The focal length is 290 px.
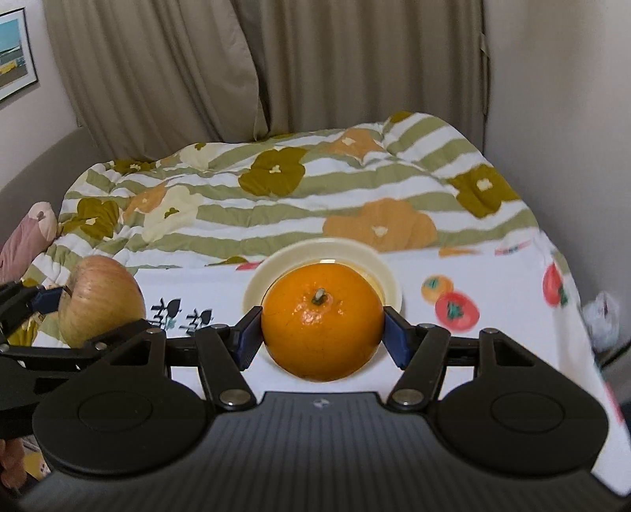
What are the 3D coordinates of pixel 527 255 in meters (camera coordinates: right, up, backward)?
(0.316, -0.020, -0.365)

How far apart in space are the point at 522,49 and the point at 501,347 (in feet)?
3.918

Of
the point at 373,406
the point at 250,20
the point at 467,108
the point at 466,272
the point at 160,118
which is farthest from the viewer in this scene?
the point at 160,118

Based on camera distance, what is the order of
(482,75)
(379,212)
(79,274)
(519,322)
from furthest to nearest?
(482,75)
(379,212)
(519,322)
(79,274)

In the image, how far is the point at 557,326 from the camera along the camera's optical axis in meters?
0.271

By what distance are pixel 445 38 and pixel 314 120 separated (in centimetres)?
74.1

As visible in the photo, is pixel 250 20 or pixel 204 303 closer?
pixel 204 303

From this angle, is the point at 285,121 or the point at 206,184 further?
the point at 285,121

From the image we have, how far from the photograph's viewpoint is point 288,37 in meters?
1.032

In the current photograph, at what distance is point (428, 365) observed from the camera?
69 millimetres

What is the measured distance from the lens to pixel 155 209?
98.1 cm

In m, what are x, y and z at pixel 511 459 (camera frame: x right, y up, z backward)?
(0.033, -0.038, -0.032)

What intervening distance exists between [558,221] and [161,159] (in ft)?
6.029

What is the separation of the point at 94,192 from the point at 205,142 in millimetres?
592

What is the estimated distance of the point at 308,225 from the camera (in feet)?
2.581

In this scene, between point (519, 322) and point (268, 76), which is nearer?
point (519, 322)

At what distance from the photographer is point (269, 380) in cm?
30.8

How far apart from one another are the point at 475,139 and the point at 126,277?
151.2 centimetres

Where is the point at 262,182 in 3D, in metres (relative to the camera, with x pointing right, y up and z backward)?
(-0.193, 0.204, -0.980)

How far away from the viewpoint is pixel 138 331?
0.485 feet

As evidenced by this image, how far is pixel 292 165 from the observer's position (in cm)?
97.3

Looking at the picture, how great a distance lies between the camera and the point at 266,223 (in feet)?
2.766

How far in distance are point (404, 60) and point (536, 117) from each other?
2.053 feet
